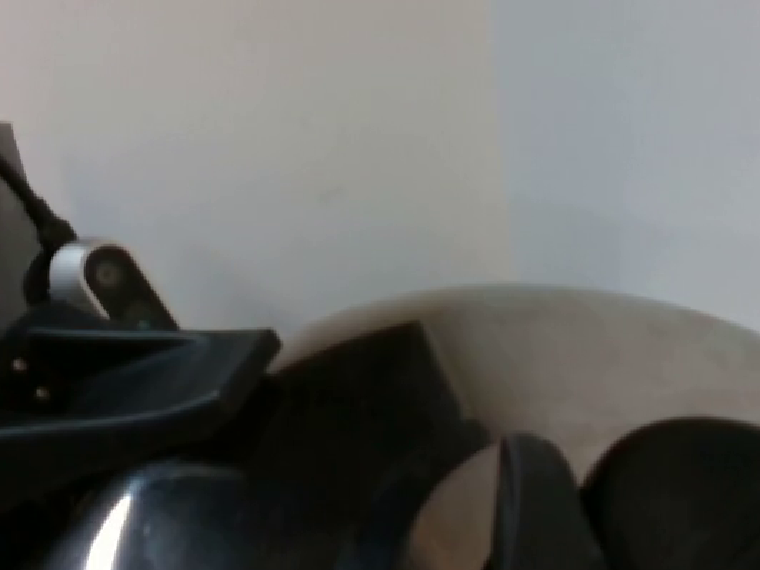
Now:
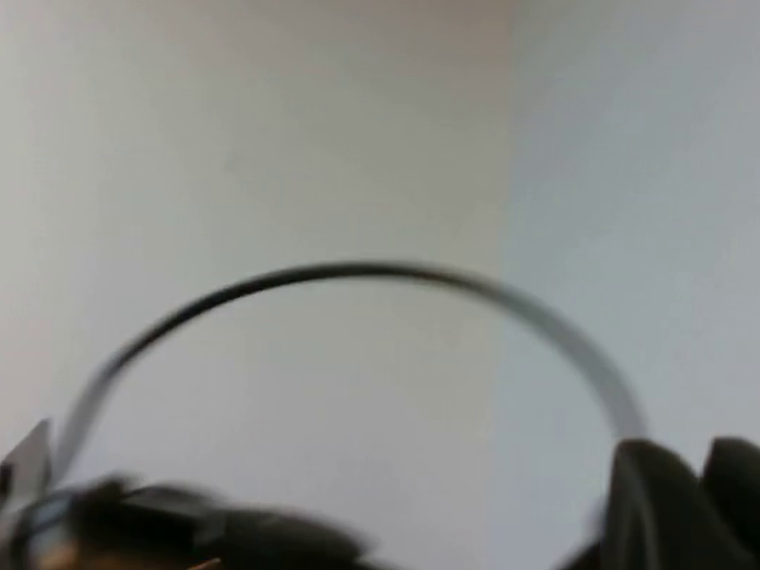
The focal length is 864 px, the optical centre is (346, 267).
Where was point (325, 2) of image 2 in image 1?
out of view
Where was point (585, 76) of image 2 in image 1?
out of view
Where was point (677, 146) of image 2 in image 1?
out of view
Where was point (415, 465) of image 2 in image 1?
[394, 90]
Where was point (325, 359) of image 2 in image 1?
out of view
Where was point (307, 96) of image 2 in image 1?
out of view
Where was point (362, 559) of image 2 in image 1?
moved
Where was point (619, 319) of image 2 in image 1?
out of view
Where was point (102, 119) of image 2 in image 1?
out of view
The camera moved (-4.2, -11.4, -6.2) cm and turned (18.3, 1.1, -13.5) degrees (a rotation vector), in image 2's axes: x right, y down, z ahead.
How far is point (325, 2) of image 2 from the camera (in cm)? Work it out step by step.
Same point in image 1: out of view, so can't triangulate
Depth by eye: about 107.5 cm
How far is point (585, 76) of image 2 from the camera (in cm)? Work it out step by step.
Same point in image 1: out of view, so can't triangulate
Depth by eye: about 94.1 cm
